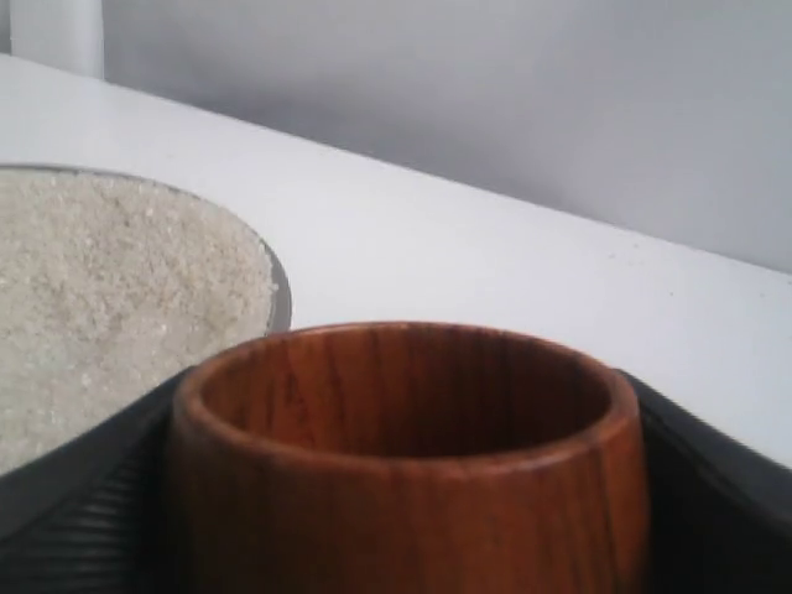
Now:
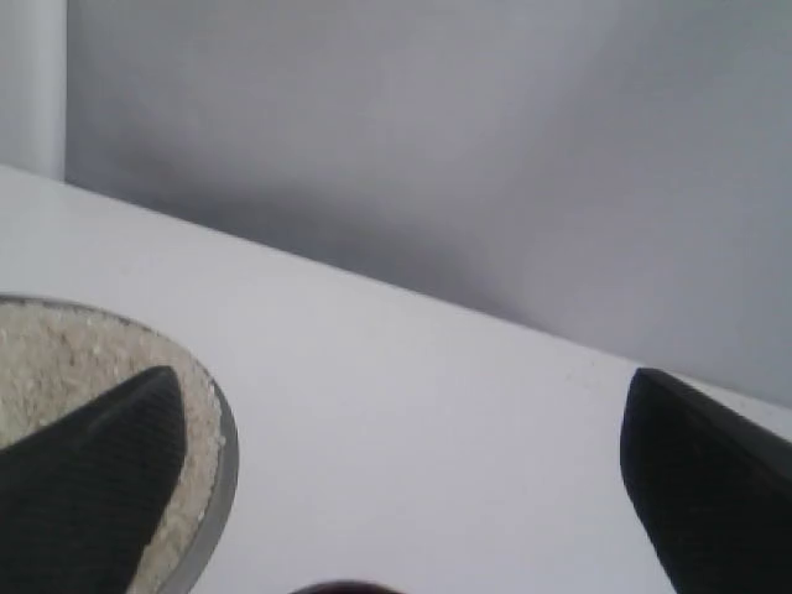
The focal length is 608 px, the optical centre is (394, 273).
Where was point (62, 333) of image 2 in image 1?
[115, 198]
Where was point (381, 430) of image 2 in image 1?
[422, 295]
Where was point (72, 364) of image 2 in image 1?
[127, 225]
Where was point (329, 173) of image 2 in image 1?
[361, 60]
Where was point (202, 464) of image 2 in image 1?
[257, 306]
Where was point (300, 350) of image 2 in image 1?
[339, 227]
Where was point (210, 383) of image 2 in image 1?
[260, 241]
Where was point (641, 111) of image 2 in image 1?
out of view
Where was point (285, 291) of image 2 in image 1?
[321, 176]
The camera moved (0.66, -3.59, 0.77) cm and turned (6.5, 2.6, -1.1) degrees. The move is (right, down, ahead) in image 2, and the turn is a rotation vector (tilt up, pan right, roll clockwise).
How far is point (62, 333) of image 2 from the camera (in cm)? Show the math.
Same point in image 1: (115, 198)
Lens distortion: small
With the camera's turn undone = (115, 198) rotated by (-6.5, -2.6, 1.1) degrees = (84, 261)
Parallax in y = 261 − 333 = -72 px
Pixels from centre = 261 − 273 = -12 px
Depth = (focal length × move down − pixels from centre × move ahead) / parallax = (608 × (-3.59) − (-12) × 0.77) / (-72) = (-2182.72 − (-9.24)) / (-72) = -2173.48 / (-72) = 30.2 cm
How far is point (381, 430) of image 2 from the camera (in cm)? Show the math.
Same point in image 1: (422, 295)
Lens distortion: small
With the camera's turn undone = (422, 295) rotated by (-6.5, -2.6, 1.1) degrees = (393, 365)
Parallax in y = 365 − 430 = -65 px
Pixels from centre = 365 − 273 = 92 px
Depth = (focal length × move down − pixels from centre × move ahead) / parallax = (608 × (-3.59) − 92 × 0.77) / (-65) = (-2182.72 − 70.84) / (-65) = -2253.56 / (-65) = 34.7 cm
